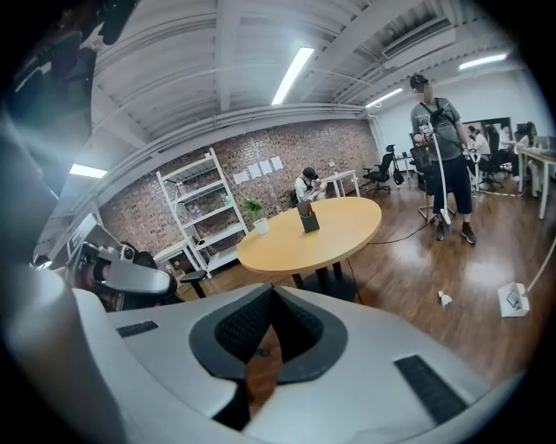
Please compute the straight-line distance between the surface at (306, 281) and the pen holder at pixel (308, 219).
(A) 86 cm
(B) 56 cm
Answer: (A)
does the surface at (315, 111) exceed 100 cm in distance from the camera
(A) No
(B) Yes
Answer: (B)
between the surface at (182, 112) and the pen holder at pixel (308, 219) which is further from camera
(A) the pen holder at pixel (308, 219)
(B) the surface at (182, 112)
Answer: (B)
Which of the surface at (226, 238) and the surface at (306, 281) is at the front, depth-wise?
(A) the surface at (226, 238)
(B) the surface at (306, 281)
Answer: (B)
